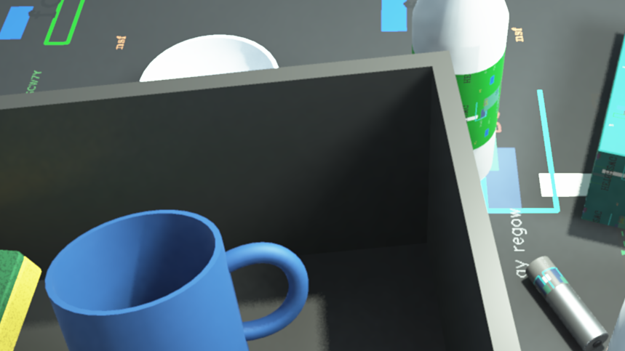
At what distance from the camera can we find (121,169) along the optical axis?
536 millimetres

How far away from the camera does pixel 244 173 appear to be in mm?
545

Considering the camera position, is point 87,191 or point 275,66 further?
point 275,66

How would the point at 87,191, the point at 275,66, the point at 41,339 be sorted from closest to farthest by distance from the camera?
the point at 87,191 → the point at 41,339 → the point at 275,66

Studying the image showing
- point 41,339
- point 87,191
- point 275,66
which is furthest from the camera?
point 275,66

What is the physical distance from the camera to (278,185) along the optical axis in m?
0.56

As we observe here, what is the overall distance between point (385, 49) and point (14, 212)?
33.7 cm

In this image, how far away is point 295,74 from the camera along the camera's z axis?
49.0 cm

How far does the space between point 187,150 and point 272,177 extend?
5.7cm

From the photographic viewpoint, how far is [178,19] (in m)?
0.79

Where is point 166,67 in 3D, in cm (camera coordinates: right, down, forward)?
(-11.5, -8.6, 70.4)

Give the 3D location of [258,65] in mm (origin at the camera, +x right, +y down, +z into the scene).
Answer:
(-43, -87, 704)

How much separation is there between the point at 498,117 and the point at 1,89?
0.41 meters

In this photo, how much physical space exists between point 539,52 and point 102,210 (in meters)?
0.38

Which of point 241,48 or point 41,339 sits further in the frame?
point 241,48

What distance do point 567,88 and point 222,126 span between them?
319mm

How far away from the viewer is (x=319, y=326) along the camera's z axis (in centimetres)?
57.8

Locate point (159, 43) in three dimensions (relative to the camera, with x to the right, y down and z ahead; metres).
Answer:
(-0.133, -0.116, 0.776)

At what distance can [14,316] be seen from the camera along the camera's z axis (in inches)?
20.18

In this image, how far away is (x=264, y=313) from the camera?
58.8cm

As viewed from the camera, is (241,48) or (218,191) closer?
(218,191)

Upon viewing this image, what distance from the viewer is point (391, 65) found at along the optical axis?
1.603ft

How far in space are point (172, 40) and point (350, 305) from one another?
1.036 ft
